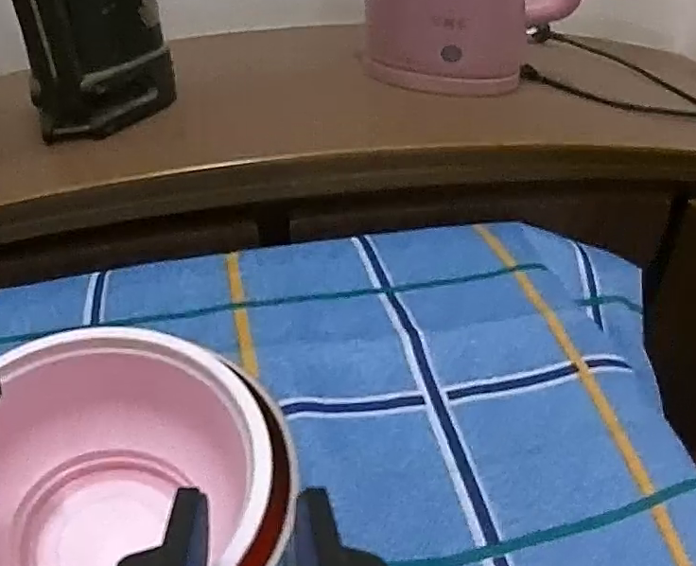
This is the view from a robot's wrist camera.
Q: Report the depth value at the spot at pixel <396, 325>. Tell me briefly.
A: Looks like 0.287 metres.
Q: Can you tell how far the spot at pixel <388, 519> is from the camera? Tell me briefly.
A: Approximately 0.203 metres.
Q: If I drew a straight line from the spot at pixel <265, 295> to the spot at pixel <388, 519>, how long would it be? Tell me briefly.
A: About 0.142 metres.
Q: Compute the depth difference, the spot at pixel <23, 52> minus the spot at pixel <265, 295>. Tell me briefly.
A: The spot at pixel <23, 52> is farther by 0.282 metres.
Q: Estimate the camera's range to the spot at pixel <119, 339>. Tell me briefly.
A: Somewhere near 0.176 metres.
